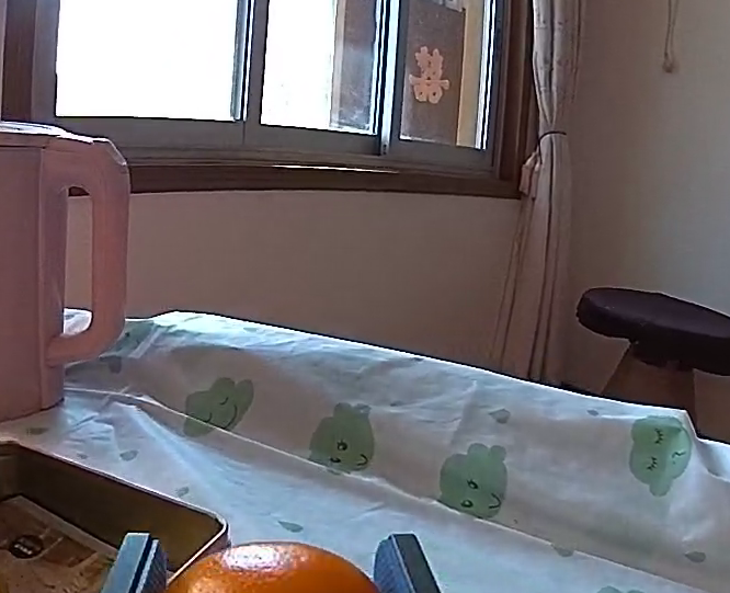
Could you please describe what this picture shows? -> A gripper with an orange, rounded object between its jaws is at a table covered in a white cloth with smiling green figures, with a pink handled jug and an open metal tin on the left, and a window, a curtain and a dark-topped stool behind.
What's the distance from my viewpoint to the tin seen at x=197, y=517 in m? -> 0.28
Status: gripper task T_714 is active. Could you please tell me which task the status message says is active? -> Task T_714
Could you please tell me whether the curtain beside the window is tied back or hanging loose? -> The curtain is tied back.
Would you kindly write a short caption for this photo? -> A gripper holds an orange object above a table with a cheerful green-patterned cloth, near a pink jug and a bright window.
